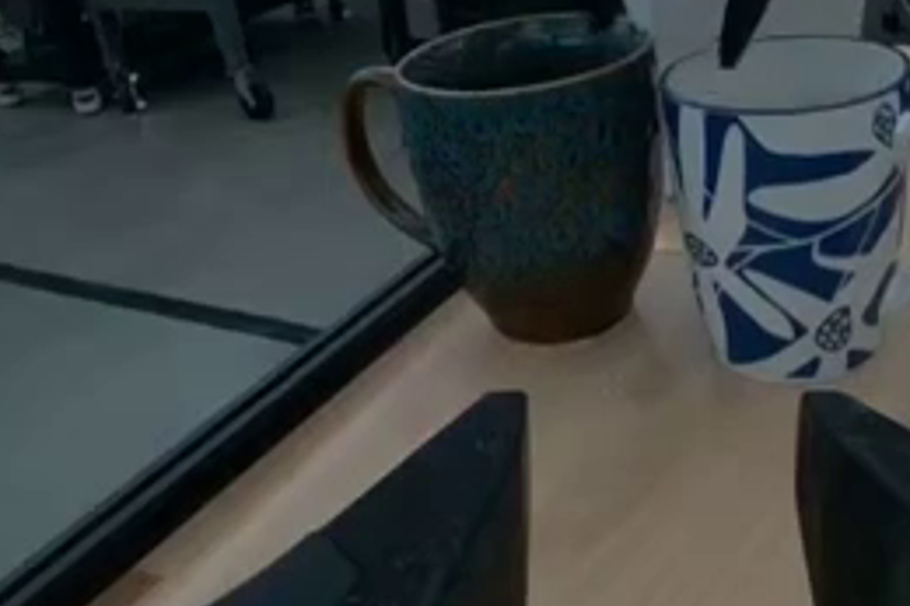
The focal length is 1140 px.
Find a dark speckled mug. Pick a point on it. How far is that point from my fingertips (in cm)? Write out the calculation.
Where the fingertips would meet: at (682, 455), depth ≈ 11.0 cm
Dark speckled mug: at (526, 173), depth ≈ 40.6 cm
Forward = object depth − fingertip depth = 40.6 − 11.0 = 29.6 cm
Right of the fingertips ≈ -2.8 cm
Down from the fingertips ≈ -4.9 cm
Total distance = √(forward² + right² + down²) = √(29.6² + (-2.8)² + (-4.9)²) = 30.1 cm
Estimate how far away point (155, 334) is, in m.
2.372
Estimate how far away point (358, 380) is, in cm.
53.6
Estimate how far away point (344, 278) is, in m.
2.500
